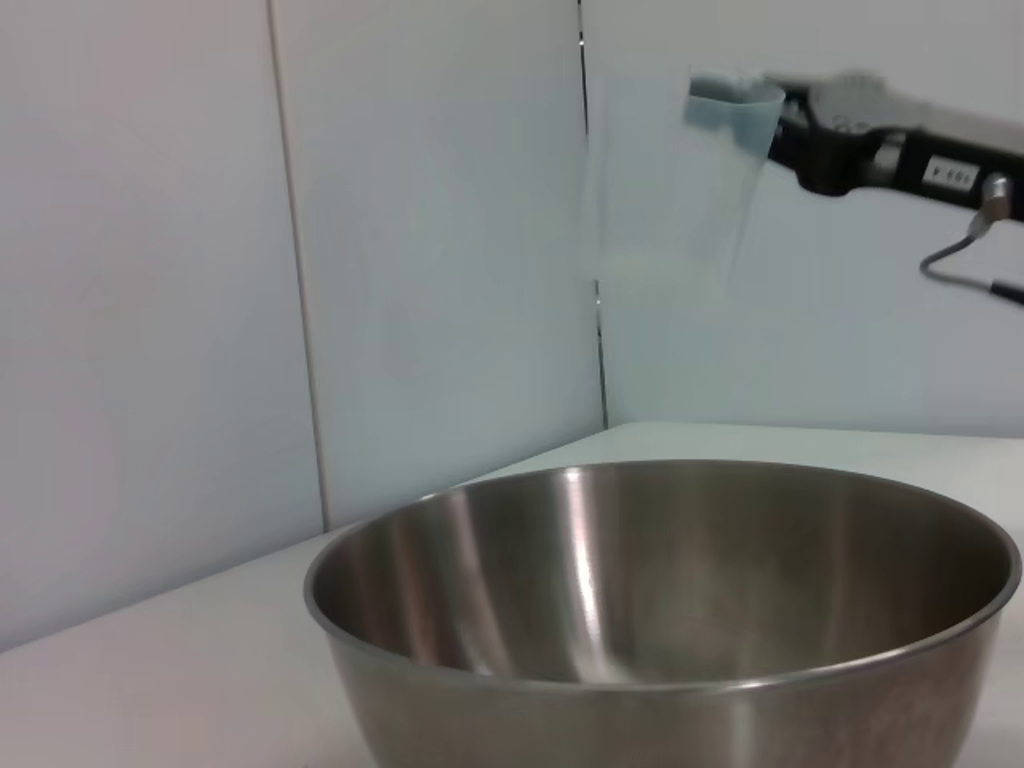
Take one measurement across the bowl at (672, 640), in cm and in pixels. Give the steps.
True size ≈ 17.8 cm
Edges: (311, 614), (999, 614)
Size in the image = 999 − 311 = 688 px
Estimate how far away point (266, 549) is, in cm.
64.8
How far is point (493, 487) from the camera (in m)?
0.392
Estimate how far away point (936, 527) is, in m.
0.314
